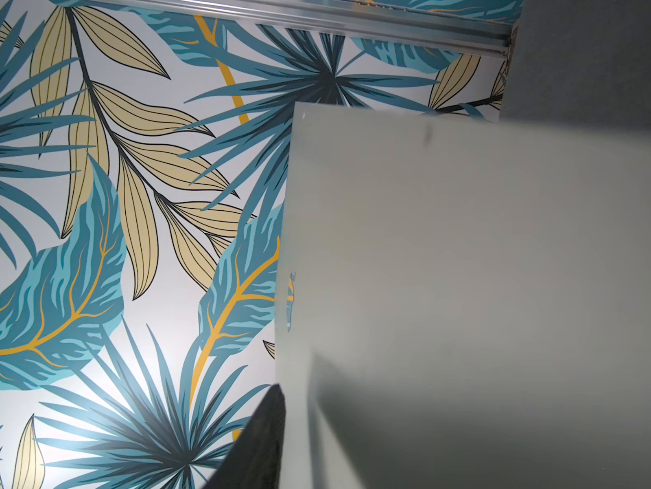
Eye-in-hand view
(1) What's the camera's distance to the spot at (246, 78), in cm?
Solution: 46.7 cm
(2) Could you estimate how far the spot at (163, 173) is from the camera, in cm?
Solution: 48.2 cm
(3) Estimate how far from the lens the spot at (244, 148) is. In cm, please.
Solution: 47.7 cm
